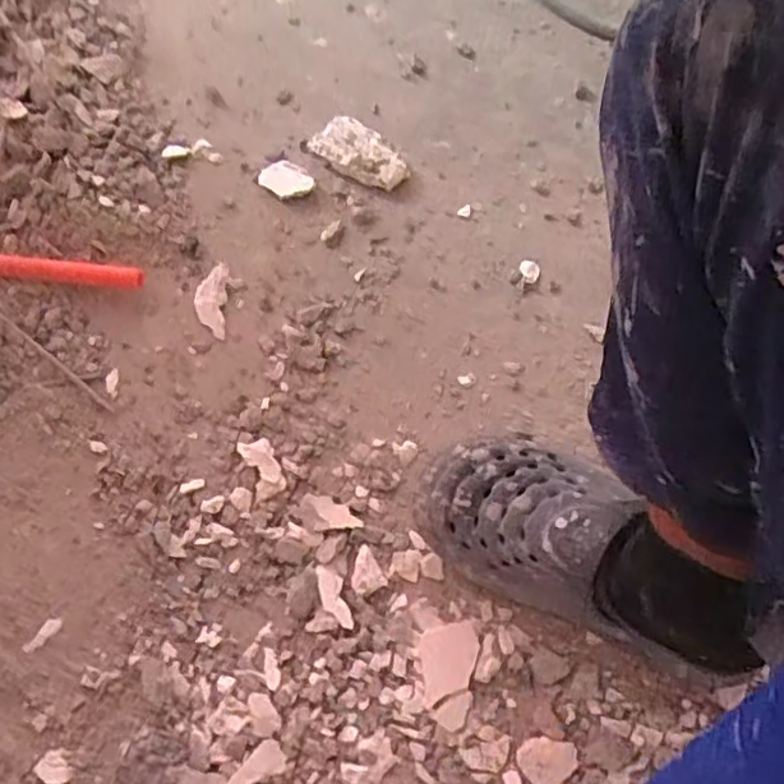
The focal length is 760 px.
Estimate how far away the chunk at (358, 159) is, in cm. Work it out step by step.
Edges: (325, 124), (403, 183)
Actual span ≈ 9.5 cm
Span in the image = sqrt((403 - 325)^2 + (183 - 124)^2) = 98 px
Distance from the camera = focal length * actual span / span in the image = 760 * 9.5 / 98 = 73.7 cm
